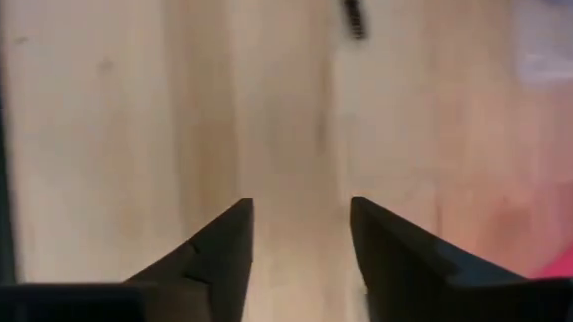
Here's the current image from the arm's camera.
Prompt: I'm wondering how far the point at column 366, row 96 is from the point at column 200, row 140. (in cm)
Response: Best guess: 7.6cm.

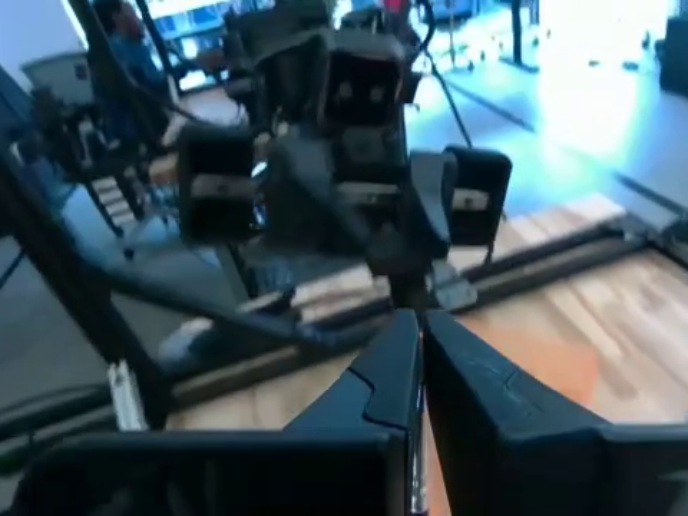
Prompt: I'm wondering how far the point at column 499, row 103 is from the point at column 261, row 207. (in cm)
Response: Best guess: 398.0cm.

